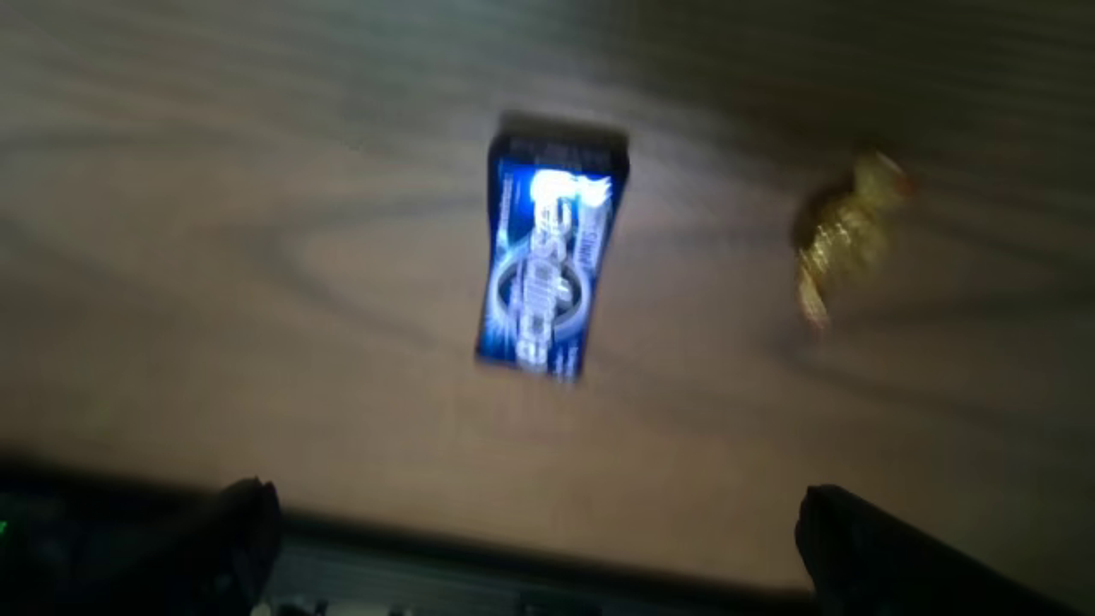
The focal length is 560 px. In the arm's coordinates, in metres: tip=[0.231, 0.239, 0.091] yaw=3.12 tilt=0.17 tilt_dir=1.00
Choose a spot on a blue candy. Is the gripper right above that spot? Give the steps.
Blue candy: pixel (548, 257)
Going straight down, the gripper lands at: (576, 252)
Error right in the picture ≈ -0.009 m
Error up in the picture ≈ -0.002 m
Picture right, in the arm's axes = (cos(yaw), sin(yaw)) = (cos(3.12), sin(3.12)) = (-1.000, 0.022)
Picture up, in the arm's axes = (-sin(yaw), cos(yaw)) = (-0.022, -1.000)
Move = error right × picture right + error up × picture up = -0.009 × (-1.000, 0.022) + (-0.002) × (-0.022, -1.000) = (0.009, 0.002) m
Goal = tip + move = (0.231, 0.239) + (0.009, 0.002) = (0.240, 0.241) m
Distance to move = √(0.009² + 0.002²) = 0.009 m
Lined up (within 0.02 m)? 0.009 < 0.02, so yes
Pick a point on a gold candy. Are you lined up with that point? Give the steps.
Gold candy: pixel (849, 238)
Going straight down, the gripper lands at: (576, 252)
Error right in the picture ≈ 0.082 m
Error up in the picture ≈ 0.003 m
Picture right, in the arm's axes = (cos(yaw), sin(yaw)) = (cos(3.12), sin(3.12)) = (-1.000, 0.022)
Picture up, in the arm's axes = (-sin(yaw), cos(yaw)) = (-0.022, -1.000)
Move = error right × picture right + error up × picture up = 0.082 × (-1.000, 0.022) + 0.003 × (-0.022, -1.000) = (-0.082, -0.001) m
Goal = tip + move = (0.231, 0.239) + (-0.082, -0.001) = (0.149, 0.238) m
Distance to move = √((-0.082)² + (-0.001)²) = 0.082 m
Lined up (within 0.02 m)? 0.082 ≥ 0.02, so no
